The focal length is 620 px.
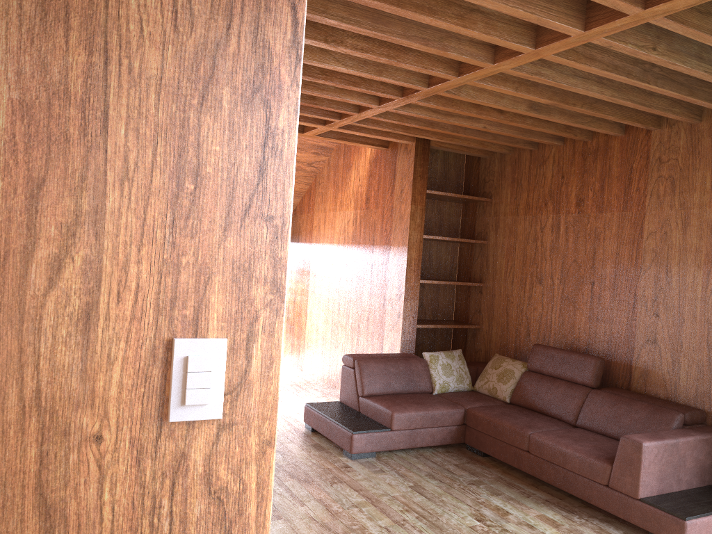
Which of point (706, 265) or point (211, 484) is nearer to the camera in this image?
point (211, 484)

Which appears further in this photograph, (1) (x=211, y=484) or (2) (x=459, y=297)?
(2) (x=459, y=297)

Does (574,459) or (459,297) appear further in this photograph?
(459,297)

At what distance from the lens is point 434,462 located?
407 centimetres

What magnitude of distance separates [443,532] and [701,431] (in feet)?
5.29

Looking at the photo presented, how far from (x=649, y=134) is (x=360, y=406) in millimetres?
2735

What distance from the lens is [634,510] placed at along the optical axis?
125 inches

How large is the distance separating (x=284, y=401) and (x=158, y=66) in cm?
478

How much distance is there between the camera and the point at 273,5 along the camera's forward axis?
97 centimetres

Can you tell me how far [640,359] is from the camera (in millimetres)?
4086

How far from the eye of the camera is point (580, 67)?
2.94m

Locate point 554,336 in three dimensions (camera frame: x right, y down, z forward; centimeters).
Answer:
(145, 51, 476)

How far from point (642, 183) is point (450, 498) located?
7.96ft

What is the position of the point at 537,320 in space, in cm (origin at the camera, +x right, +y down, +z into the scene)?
(137, 40, 493)

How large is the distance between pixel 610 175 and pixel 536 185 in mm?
729

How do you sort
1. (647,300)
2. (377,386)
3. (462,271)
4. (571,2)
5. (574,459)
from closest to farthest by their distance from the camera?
1. (571,2)
2. (574,459)
3. (647,300)
4. (377,386)
5. (462,271)

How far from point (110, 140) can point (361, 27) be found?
6.58 feet

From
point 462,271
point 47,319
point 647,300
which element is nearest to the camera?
point 47,319

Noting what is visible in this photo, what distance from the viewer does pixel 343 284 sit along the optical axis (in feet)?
20.0

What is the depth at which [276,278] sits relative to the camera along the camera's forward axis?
998mm

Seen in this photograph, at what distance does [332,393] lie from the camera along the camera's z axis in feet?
19.2

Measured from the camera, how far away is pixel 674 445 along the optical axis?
327 centimetres

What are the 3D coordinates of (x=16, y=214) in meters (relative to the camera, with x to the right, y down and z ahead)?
(-0.46, -0.07, 0.82)
